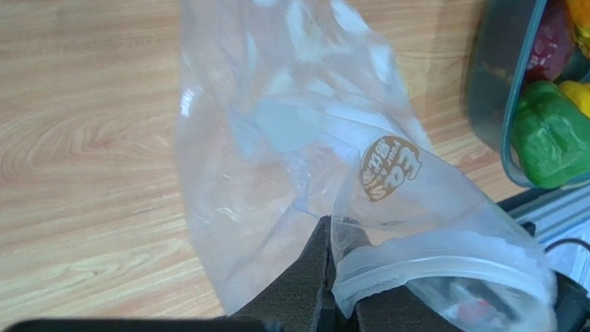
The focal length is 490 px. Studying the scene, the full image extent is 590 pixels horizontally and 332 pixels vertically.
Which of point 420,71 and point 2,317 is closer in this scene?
point 2,317

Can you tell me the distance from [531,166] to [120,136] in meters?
0.324

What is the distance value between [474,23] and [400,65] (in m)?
0.092

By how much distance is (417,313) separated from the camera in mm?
76

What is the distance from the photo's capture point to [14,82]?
0.279 metres

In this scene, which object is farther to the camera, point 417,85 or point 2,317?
point 417,85

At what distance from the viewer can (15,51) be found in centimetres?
27.4

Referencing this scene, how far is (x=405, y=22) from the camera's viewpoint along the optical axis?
398 mm

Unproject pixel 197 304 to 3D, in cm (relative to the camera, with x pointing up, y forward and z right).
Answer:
(-11.1, 40.1, -7.7)

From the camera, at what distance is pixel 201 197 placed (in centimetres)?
35.7

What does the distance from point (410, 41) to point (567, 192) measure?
418 millimetres

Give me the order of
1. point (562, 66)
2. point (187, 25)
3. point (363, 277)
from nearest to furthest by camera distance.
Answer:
point (363, 277)
point (187, 25)
point (562, 66)

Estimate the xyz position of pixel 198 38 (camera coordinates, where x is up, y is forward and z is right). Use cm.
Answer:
(8.0, 31.7, -6.0)

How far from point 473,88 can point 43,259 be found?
0.370m

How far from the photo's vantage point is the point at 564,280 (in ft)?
1.599

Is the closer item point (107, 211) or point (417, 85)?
point (107, 211)

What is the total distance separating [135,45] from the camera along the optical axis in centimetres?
30.2

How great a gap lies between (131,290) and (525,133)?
0.330 metres

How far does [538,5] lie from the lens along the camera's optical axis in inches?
13.90

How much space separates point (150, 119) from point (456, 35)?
276 mm

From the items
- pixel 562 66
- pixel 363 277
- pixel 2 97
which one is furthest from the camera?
pixel 562 66

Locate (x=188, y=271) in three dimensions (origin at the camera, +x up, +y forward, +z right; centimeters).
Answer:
(-8.0, 38.4, -8.0)

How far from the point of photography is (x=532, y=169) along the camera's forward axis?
0.407 meters
